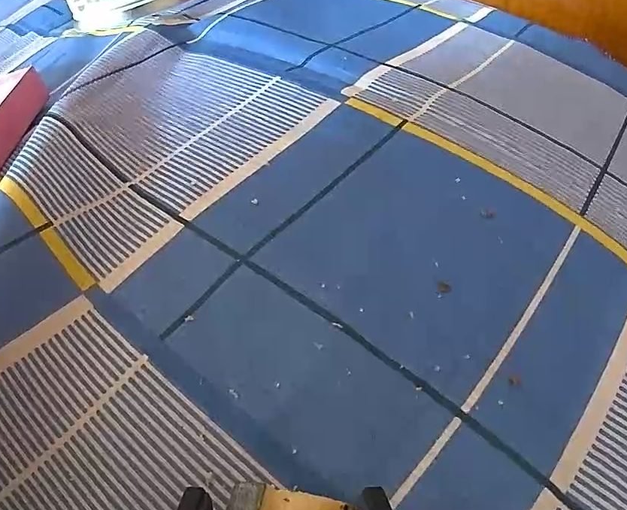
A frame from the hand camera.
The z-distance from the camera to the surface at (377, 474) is five inches.
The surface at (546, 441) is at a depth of five inches.
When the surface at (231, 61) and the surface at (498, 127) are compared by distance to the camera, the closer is the surface at (498, 127).
